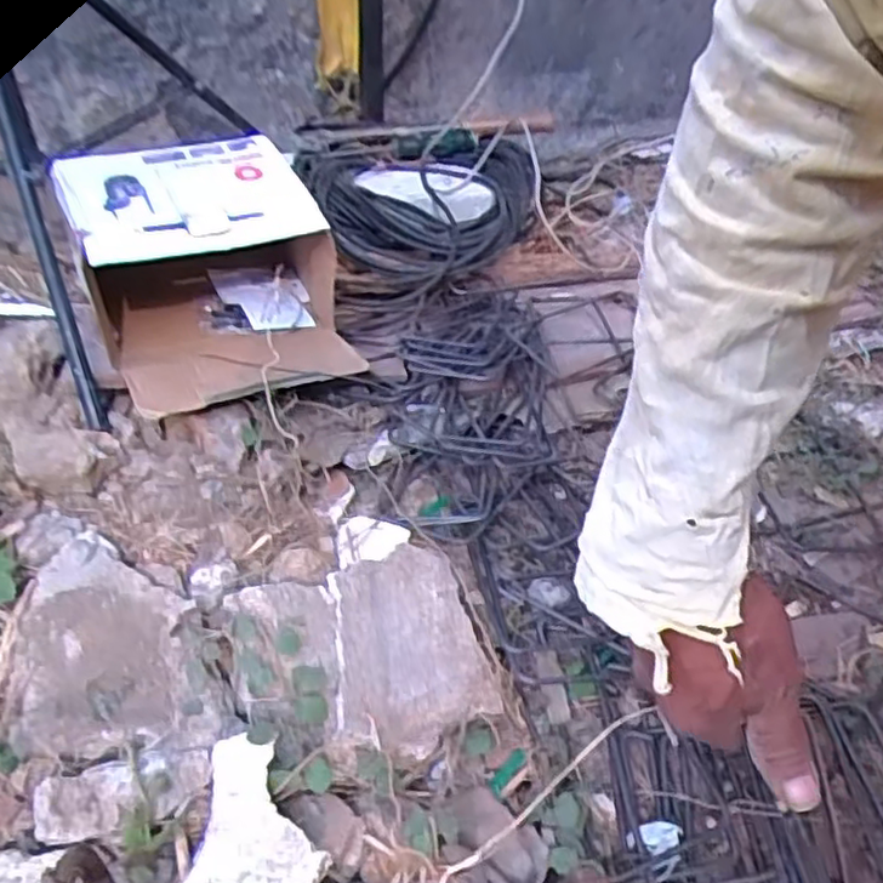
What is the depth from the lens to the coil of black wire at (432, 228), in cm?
99.1
